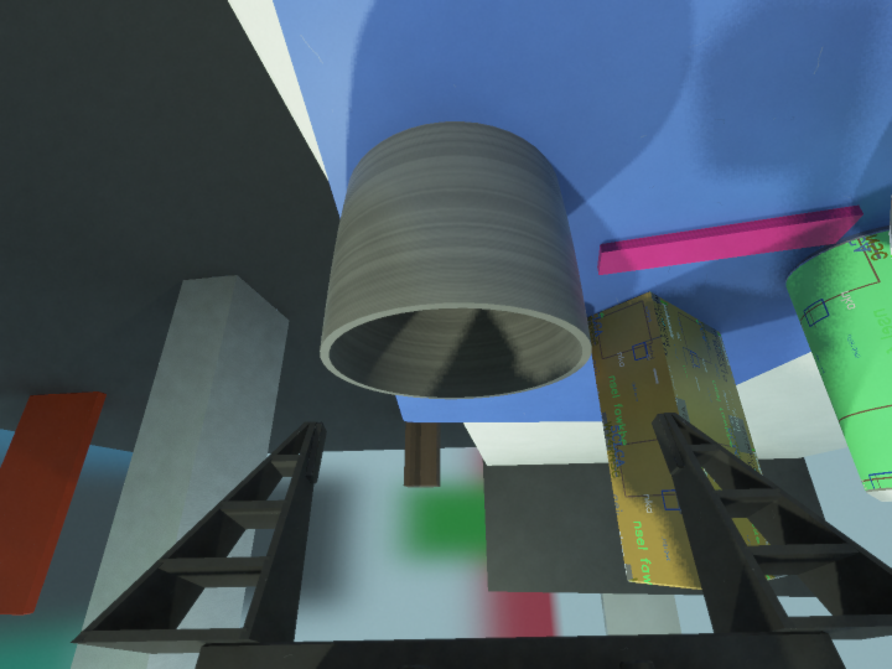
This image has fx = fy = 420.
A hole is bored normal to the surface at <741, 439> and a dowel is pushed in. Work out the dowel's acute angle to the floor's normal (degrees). 90
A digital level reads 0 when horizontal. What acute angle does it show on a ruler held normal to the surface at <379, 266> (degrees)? 1
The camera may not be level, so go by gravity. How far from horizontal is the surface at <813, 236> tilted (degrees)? 0
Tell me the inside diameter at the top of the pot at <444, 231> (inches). 4
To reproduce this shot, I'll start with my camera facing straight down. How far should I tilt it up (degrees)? 66
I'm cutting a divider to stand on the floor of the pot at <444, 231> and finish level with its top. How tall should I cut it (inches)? 3
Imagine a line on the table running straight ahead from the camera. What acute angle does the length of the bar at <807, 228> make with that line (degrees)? 75
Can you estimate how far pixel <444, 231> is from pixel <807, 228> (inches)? 7
